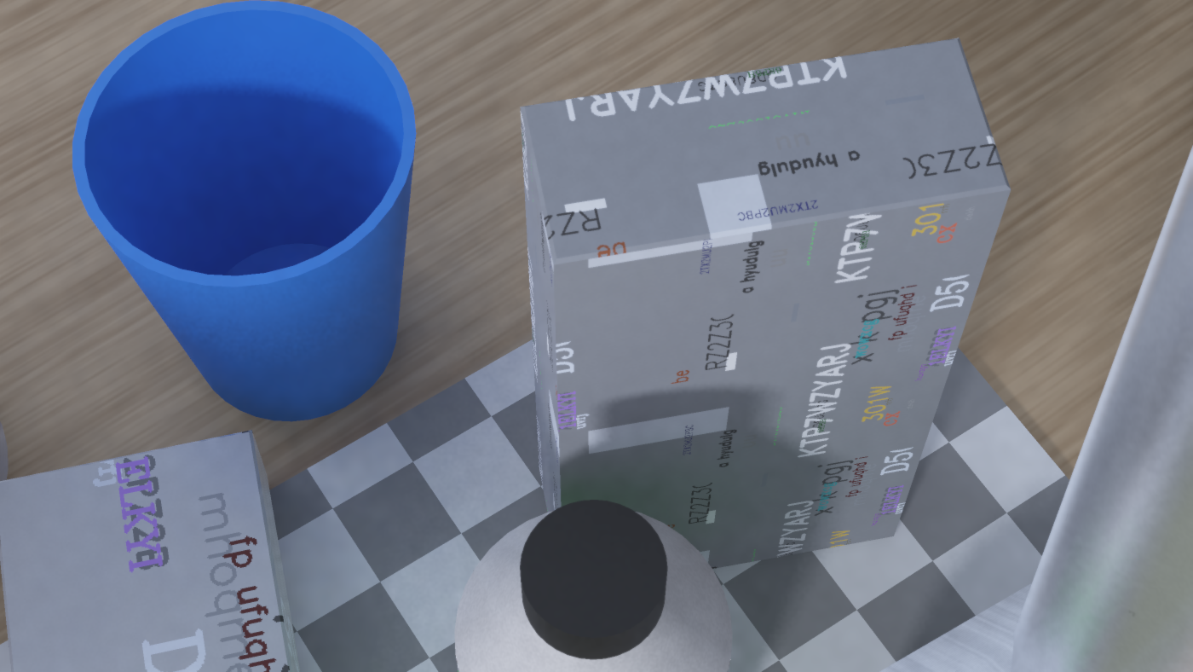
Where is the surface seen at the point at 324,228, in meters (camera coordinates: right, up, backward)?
(-0.078, 0.031, -0.587)

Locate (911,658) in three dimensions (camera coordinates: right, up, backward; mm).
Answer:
(61, -63, -398)

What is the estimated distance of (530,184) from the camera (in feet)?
1.362

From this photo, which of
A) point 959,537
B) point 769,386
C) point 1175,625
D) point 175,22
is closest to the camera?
point 1175,625

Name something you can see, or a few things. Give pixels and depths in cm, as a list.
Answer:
- box [756,292]: 41.6 cm
- cup [258,190]: 57.3 cm

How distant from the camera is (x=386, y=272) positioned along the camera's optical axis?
520mm

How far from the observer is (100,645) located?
1.662 feet

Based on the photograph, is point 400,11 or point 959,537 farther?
point 400,11

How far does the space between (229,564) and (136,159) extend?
0.353 feet

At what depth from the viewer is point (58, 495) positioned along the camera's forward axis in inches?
20.70

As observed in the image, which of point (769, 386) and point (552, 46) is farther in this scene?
point (552, 46)

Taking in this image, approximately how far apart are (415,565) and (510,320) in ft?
0.264

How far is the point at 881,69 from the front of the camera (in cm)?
41.1

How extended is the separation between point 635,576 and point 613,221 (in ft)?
0.241

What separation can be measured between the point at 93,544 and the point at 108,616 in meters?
0.020

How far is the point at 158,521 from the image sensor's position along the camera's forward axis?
1.714ft

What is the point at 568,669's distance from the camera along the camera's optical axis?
42.3 cm

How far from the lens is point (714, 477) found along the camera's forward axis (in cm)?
49.5
